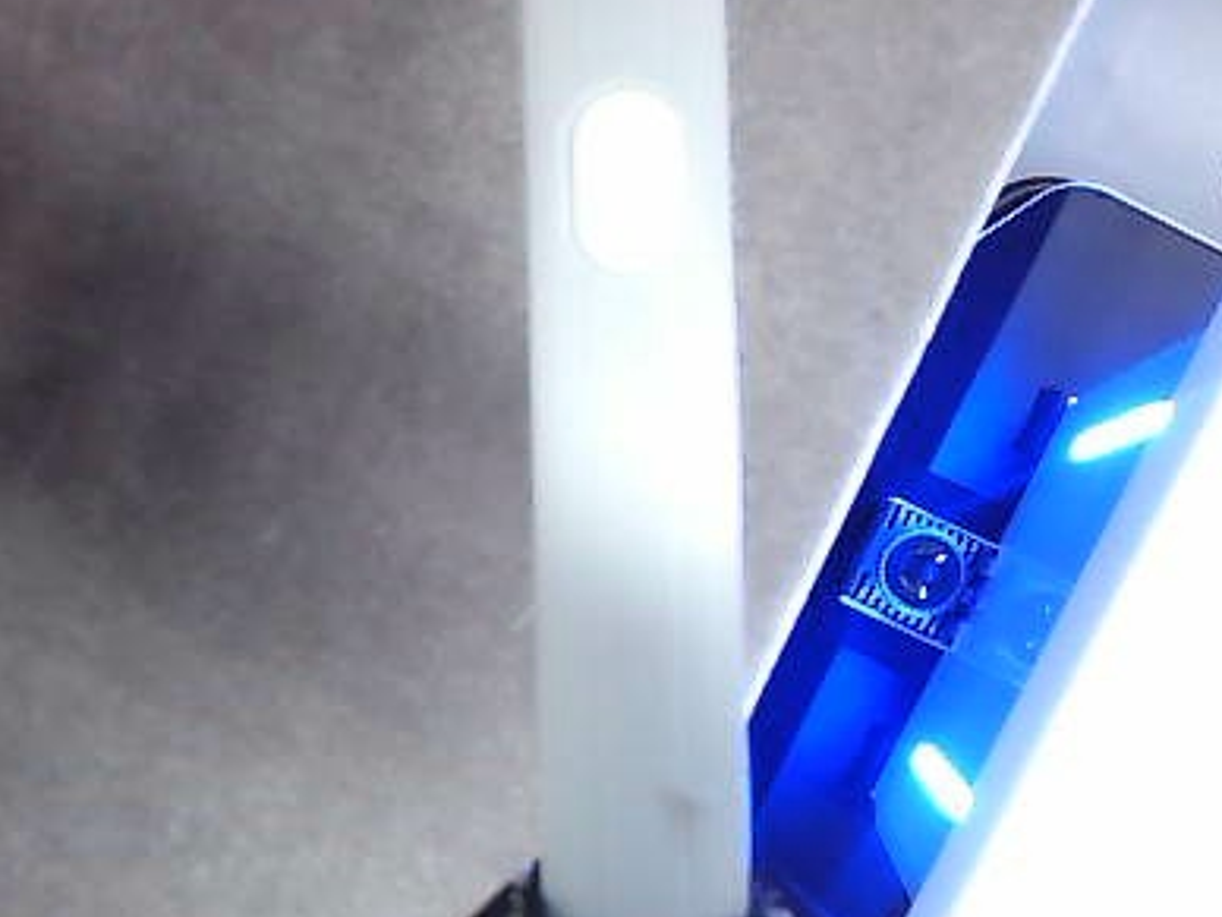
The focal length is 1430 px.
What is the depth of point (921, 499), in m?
0.933
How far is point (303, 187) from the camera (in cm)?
24.6
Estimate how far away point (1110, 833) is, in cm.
26.1
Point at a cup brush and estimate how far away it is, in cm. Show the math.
Position in the image: (631, 666)
Edges: (537, 631), (741, 628)
Span in the image = sqrt((741 - 537)**2 + (631 - 628)**2) = 204 px
Actual span ~ 1.7 cm
Depth = focal length * actual span / span in the image = 1430 * 1.7 / 204 = 11.9 cm
